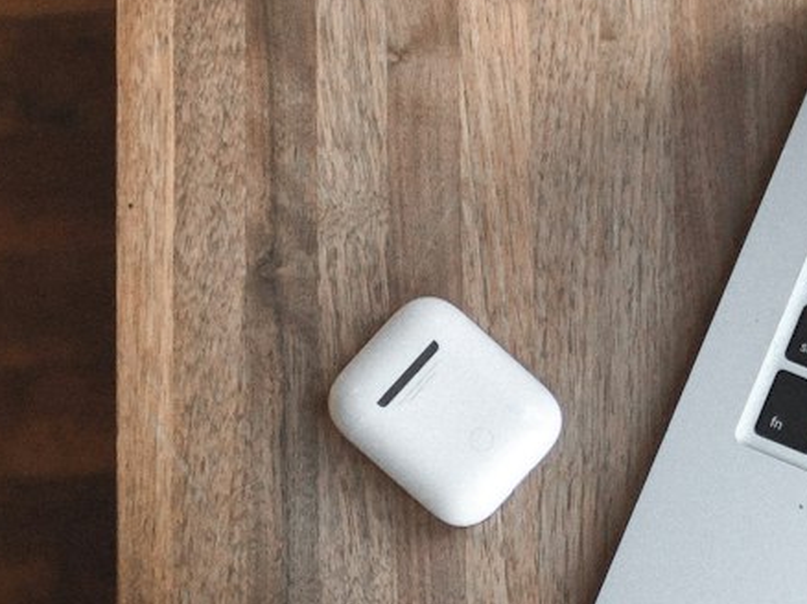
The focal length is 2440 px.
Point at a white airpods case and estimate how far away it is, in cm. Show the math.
Position in the image: (444, 411)
Opposite edges: (369, 341), (522, 479)
Size in the image = sqrt((522 - 369)^2 + (479 - 341)^2) = 206 px
Real size ≈ 5.5 cm
Distance = focal length * real size / size in the image = 2440 * 5.5 / 206 = 65.1 cm
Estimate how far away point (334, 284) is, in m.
0.669
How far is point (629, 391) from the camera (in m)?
0.666
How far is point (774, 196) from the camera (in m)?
0.651
